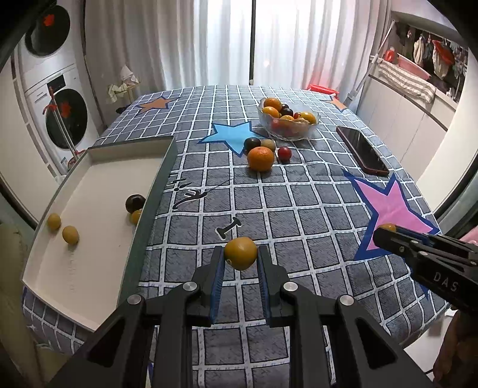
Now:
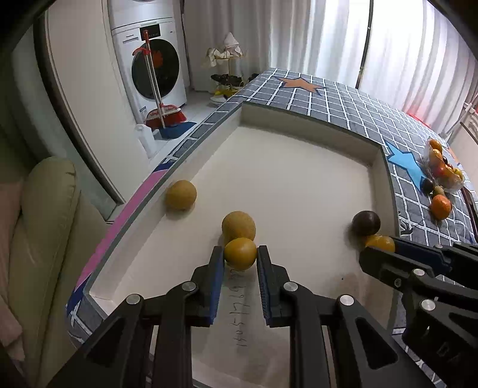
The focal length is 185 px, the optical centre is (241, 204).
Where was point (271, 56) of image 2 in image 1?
[165, 74]
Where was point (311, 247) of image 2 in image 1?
[106, 230]
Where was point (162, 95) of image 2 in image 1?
[75, 142]
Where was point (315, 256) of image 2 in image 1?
[107, 235]
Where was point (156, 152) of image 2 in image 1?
hidden
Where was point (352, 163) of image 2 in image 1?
[156, 161]
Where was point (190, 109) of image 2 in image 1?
hidden
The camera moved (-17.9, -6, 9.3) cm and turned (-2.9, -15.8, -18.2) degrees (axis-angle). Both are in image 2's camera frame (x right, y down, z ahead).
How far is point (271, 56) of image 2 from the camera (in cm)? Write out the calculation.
Match in image 1: (165, 74)
Lens distortion: too large to triangulate
Estimated depth ~ 114.0 cm
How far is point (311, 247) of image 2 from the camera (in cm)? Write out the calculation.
Match in image 1: (106, 230)
Lens distortion: too large to triangulate
Estimated depth ~ 14.5 cm
